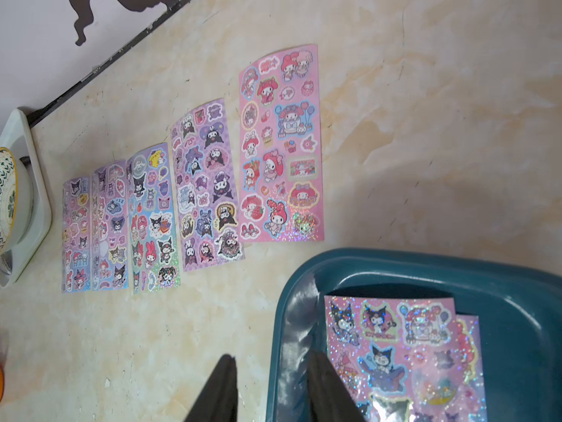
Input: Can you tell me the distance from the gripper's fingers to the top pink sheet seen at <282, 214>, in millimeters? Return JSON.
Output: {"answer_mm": 154}
